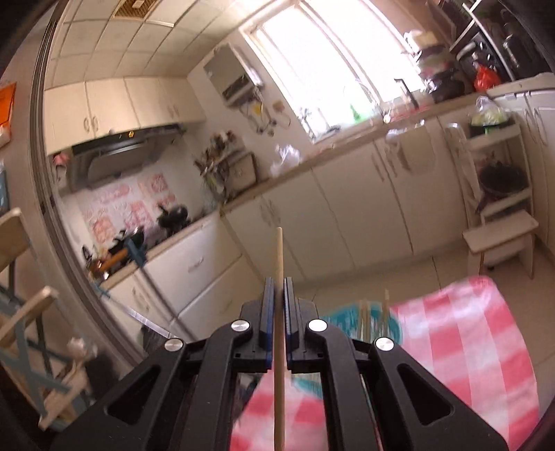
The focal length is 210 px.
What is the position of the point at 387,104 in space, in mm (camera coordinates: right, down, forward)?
(790, -927, 1205)

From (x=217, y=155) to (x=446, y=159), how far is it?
1762mm

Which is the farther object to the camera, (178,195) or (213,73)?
(178,195)

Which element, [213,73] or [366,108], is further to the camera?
[213,73]

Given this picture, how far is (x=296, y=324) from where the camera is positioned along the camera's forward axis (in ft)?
0.26

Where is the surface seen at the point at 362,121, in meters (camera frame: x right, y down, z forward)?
(0.614, -0.819, 1.338)

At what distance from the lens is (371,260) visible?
119.5 cm

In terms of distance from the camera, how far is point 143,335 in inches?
31.92

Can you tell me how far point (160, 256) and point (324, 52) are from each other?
6.140 feet

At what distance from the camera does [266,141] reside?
5.571 ft

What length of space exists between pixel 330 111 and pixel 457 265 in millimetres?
1377

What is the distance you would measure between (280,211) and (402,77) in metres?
1.38

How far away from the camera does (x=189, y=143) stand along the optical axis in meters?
1.97

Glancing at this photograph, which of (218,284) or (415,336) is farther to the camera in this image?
(218,284)

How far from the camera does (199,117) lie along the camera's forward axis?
174.5 cm

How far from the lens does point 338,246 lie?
1248 mm

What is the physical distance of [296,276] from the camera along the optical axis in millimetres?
1499
